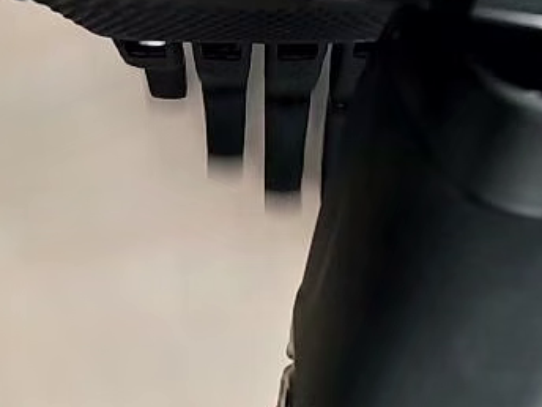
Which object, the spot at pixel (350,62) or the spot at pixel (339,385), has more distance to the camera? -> spot at pixel (350,62)
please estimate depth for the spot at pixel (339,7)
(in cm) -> 6.2
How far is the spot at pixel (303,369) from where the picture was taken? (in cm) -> 7.3
